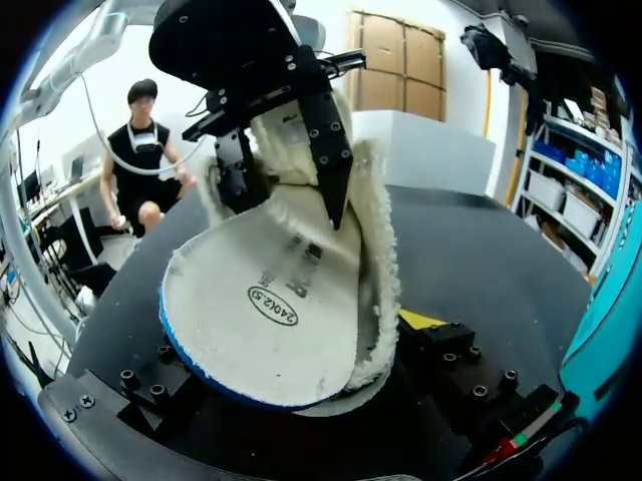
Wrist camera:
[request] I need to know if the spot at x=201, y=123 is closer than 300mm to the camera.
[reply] yes
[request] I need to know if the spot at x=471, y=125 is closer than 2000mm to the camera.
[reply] yes
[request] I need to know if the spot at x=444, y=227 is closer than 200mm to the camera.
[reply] no
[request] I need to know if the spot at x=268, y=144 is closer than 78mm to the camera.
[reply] no
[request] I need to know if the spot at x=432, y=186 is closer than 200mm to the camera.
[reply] no
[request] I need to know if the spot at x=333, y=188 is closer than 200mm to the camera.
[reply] yes
